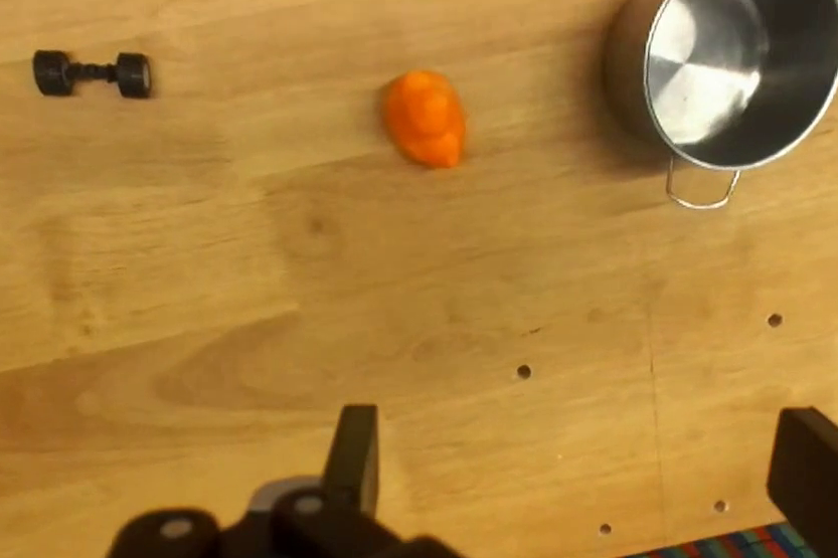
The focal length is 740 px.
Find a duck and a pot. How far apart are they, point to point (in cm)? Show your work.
Duck: at (426, 120), depth ≈ 35.3 cm
Pot: at (782, 107), depth ≈ 37.0 cm
Offset across the image ≈ 17.9 cm
Depth offset = 37.0 - 35.3 = 1.7 cm
Straight-line distance = √(offset across the image² + depth offset²) = √(17.9² + 1.7²) = 18.0 cm
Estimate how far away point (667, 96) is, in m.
0.396
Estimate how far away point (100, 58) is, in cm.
36.7
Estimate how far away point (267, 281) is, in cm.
41.6
